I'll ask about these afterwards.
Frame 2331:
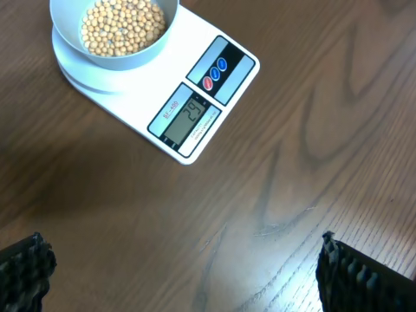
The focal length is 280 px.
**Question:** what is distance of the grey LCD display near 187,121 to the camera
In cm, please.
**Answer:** 30.5

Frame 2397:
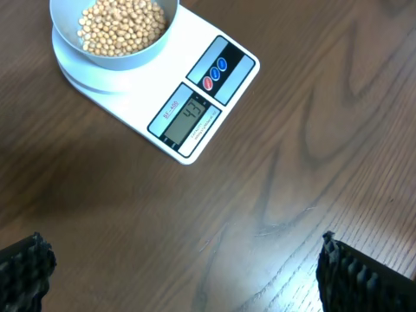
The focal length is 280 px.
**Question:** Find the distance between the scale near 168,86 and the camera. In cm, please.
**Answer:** 30.5

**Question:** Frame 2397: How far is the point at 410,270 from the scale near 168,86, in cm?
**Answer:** 32.7

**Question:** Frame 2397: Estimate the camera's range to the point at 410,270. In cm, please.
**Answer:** 31.5

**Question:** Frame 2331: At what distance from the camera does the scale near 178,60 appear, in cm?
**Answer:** 31.2

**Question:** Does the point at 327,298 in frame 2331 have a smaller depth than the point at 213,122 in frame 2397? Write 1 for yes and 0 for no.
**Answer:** 1

